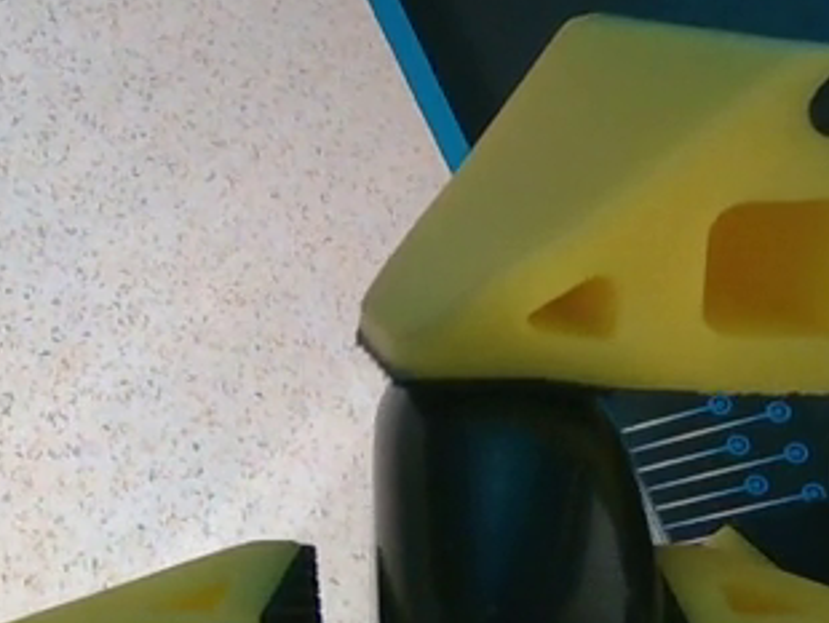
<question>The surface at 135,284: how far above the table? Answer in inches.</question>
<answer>0.0 in</answer>
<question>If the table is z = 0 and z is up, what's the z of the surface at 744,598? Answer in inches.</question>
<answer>11.4 in</answer>
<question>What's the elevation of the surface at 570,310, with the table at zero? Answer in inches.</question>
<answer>11.2 in</answer>
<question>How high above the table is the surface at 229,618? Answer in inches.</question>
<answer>10.1 in</answer>
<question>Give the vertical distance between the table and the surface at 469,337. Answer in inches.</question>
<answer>11.0 in</answer>
